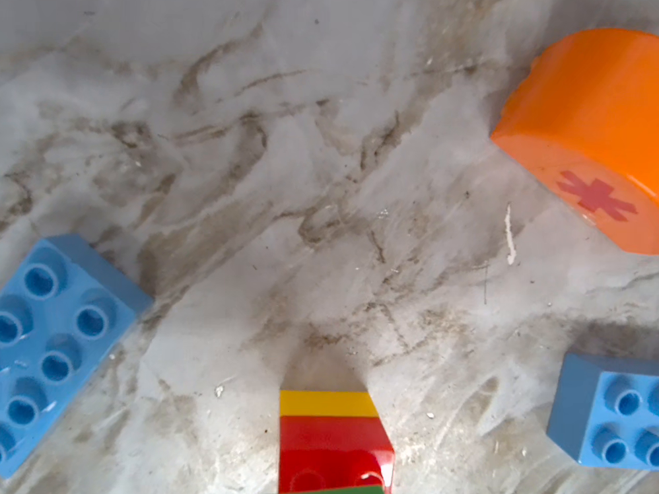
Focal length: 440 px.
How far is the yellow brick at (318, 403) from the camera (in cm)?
14.7
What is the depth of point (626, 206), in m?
0.125
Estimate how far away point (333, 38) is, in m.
0.133
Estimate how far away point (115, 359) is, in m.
0.148
